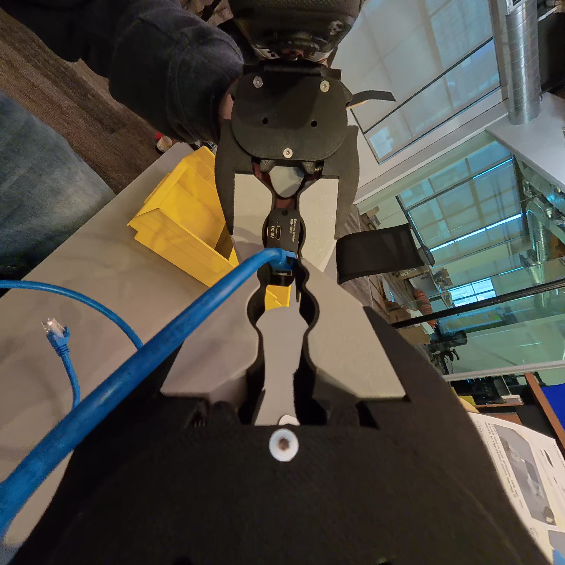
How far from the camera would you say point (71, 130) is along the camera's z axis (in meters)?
1.07

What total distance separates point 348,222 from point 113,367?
14.752ft

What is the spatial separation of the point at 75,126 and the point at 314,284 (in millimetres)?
1553

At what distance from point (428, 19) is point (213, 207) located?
5.20m

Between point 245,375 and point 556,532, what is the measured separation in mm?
610

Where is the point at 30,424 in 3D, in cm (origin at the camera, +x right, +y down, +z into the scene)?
(-24.8, 14.0, 23.3)

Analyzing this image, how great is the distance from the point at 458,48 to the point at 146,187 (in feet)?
18.08

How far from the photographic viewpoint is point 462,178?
16.150 ft

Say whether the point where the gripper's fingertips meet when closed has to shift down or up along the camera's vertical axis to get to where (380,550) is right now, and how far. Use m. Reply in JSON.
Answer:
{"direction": "down", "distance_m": 0.057}

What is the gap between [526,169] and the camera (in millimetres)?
3970

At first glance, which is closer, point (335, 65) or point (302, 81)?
point (302, 81)

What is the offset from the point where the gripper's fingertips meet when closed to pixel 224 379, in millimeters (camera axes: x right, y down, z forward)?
(-17, 42, -86)

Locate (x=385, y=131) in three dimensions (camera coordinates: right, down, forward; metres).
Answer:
(1.964, -2.883, 4.514)

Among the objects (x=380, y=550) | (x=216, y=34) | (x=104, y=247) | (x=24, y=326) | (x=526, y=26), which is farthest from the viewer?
(x=526, y=26)

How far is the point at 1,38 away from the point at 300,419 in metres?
1.84

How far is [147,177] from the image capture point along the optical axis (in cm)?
44.8

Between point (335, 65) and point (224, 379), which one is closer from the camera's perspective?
point (224, 379)

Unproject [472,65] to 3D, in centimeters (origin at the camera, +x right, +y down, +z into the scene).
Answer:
(298.9, -342.0, 373.6)

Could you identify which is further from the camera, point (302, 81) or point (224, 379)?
point (302, 81)

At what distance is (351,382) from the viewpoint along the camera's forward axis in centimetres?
6.7

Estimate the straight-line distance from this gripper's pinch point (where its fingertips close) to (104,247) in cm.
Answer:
32.5

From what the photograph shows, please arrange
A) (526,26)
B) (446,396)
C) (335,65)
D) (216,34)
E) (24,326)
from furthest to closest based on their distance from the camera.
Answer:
1. (335,65)
2. (526,26)
3. (24,326)
4. (216,34)
5. (446,396)

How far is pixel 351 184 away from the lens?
160mm

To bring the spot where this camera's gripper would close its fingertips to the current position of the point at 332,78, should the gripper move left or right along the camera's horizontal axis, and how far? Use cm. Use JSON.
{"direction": "right", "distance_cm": 3.0}

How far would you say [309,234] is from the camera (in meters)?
0.17

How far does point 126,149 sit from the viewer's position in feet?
4.11

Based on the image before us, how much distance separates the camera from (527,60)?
3.09 meters
